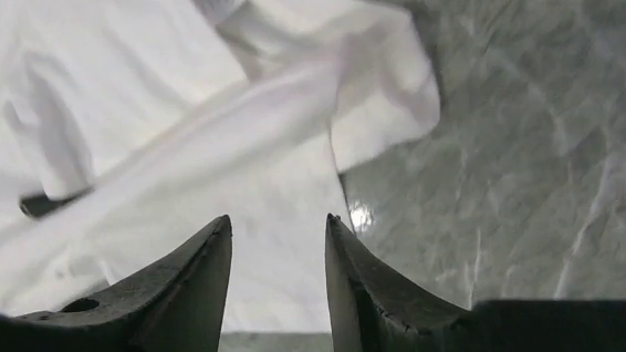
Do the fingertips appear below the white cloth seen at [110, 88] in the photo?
yes

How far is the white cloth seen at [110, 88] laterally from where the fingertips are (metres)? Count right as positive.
-0.108

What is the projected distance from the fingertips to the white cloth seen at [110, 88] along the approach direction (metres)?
0.129

